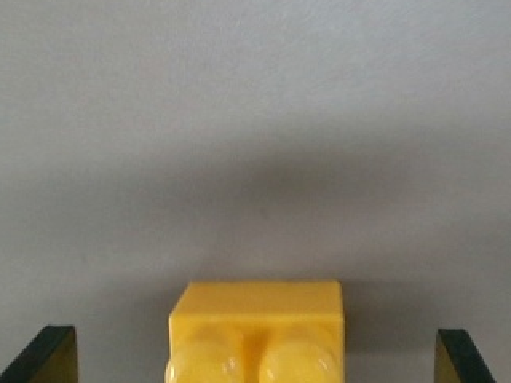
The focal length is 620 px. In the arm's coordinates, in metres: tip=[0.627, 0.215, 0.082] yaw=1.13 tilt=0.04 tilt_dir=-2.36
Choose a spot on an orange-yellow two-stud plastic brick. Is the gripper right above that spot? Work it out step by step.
Orange-yellow two-stud plastic brick: pixel (248, 339)
Spot straight below the gripper: (281, 247)
Error right in the picture: about -0.009 m
Error up in the picture: about -0.021 m
Picture right, in the arm's axes = (cos(yaw), sin(yaw)) = (cos(1.13), sin(1.13)) = (0.427, 0.904)
Picture up, in the arm's axes = (-sin(yaw), cos(yaw)) = (-0.904, 0.427)
Move = error right * picture right + error up * picture up = -0.009 * (0.427, 0.904) + (-0.021) * (-0.904, 0.427) = (0.015, -0.017) m
Target = tip + move = (0.627, 0.215) + (0.015, -0.017) = (0.642, 0.198) m
Length of the move = sqrt(0.015^2 + (-0.017)^2) = 0.023 m
Lined up (within 0.02 m)? 0.023 >= 0.02, so no
